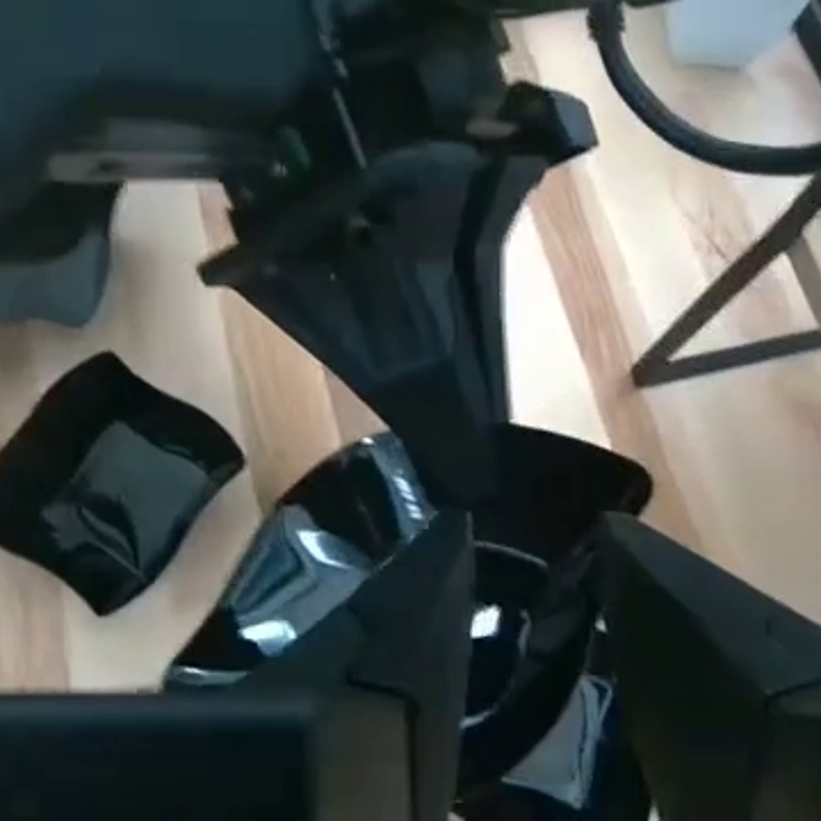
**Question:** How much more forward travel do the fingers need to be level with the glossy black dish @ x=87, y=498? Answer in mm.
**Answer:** approximately 187 mm

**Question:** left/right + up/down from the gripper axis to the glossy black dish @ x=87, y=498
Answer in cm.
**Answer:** 17.3 cm to the left, 8.9 cm down

